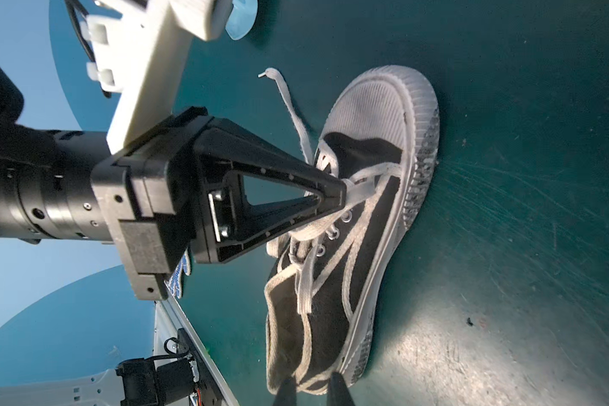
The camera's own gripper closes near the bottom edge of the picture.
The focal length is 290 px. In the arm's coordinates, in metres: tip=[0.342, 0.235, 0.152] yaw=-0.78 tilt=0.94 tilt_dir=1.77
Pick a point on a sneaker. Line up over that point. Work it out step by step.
Sneaker: pixel (376, 149)
Where the gripper would land: (466, 306)
Error right in the image ≈ -0.040 m
Error up in the image ≈ 0.097 m
Image right, in the arm's axes = (cos(yaw), sin(yaw)) = (cos(-0.78), sin(-0.78)) = (0.711, -0.703)
Image up, in the arm's axes = (-sin(yaw), cos(yaw)) = (0.703, 0.711)
Move = error right × image right + error up × image up = -0.040 × (0.711, -0.703) + 0.097 × (0.703, 0.711) = (0.040, 0.097) m
New position = tip + move = (0.342, 0.235) + (0.040, 0.097) = (0.382, 0.332) m
Distance to move = √(0.040² + 0.097²) = 0.105 m
Lined up before the move (within 0.02 m)? 0.105 ≥ 0.02, so no
